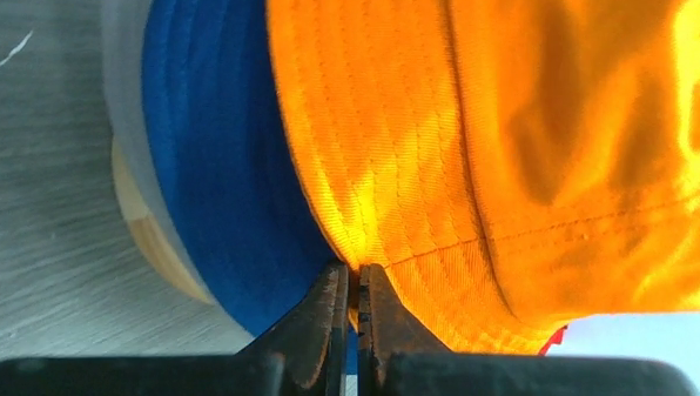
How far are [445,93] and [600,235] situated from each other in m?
0.055

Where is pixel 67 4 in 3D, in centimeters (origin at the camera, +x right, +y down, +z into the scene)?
(-13.3, -9.1, 24.1)

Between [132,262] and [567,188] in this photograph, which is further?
[132,262]

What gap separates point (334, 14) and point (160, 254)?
0.537ft

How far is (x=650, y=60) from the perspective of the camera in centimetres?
12.0

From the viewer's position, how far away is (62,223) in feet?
0.734

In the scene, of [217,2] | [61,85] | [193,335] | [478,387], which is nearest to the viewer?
[478,387]

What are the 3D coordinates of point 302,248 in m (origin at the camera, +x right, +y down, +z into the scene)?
(-0.015, 0.016, 0.156)

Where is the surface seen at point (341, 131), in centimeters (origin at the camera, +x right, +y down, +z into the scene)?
(-0.2, -1.7, 13.4)

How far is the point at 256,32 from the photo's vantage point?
5.77 inches

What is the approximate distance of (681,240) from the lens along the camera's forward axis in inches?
5.04

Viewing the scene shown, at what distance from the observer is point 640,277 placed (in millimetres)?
131

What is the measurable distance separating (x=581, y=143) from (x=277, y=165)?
0.276 ft

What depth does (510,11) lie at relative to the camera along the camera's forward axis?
132 mm

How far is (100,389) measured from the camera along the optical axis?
3.3 centimetres

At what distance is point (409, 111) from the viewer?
134 millimetres

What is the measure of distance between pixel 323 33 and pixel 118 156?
158mm

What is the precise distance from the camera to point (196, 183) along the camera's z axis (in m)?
0.156

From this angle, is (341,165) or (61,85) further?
(61,85)

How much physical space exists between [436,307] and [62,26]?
0.704 feet

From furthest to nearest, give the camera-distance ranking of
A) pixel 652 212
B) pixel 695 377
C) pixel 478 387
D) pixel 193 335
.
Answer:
pixel 695 377 → pixel 193 335 → pixel 652 212 → pixel 478 387

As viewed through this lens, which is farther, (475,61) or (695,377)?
(695,377)

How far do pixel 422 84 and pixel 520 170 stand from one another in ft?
0.115
